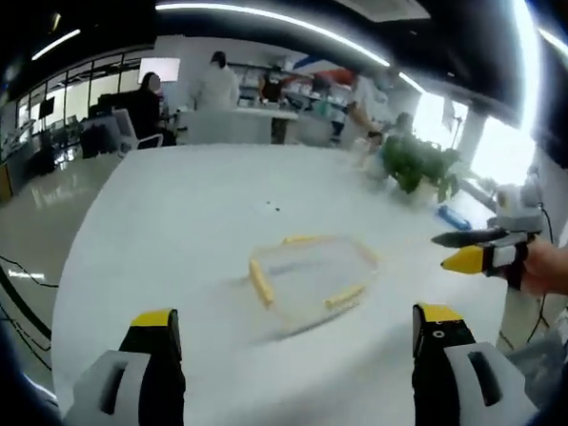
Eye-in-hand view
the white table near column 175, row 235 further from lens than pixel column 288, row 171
no
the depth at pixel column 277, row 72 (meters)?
3.872
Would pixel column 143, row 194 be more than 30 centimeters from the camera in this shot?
yes
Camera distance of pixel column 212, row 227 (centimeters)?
39.1
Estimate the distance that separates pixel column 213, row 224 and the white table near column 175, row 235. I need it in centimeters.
8.4
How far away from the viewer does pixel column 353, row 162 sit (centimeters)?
95.5
